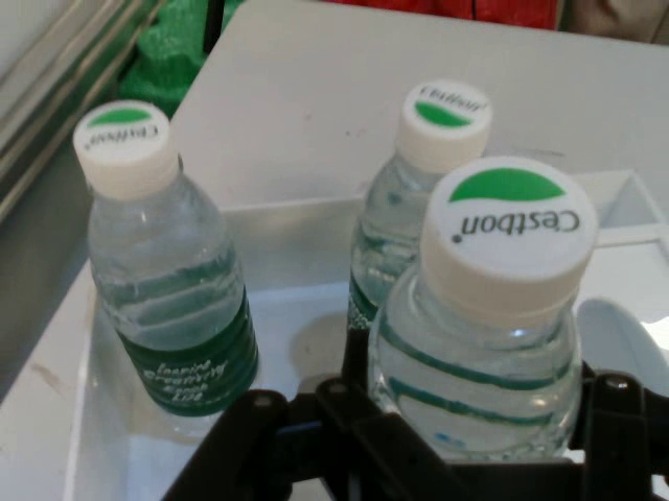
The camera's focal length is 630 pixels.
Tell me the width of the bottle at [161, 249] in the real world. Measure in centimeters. 5.3 centimeters.
